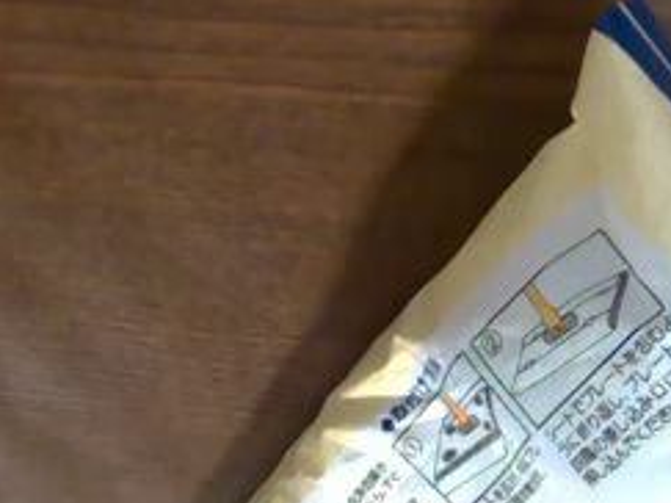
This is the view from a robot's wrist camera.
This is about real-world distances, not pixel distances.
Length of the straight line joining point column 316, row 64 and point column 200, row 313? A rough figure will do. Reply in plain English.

They're about 6 centimeters apart.

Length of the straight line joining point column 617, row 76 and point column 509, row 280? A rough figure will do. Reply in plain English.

They're about 4 centimeters apart.

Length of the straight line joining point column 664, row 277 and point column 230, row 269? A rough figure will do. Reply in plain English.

They're about 9 centimeters apart.

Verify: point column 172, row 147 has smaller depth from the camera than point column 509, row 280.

no

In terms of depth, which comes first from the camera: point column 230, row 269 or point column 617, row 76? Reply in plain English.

Point column 617, row 76, by the look of it.

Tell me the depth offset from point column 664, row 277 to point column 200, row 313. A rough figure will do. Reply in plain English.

About 6 centimeters further away.

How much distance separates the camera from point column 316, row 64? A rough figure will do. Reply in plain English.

Looks like 18 centimeters.

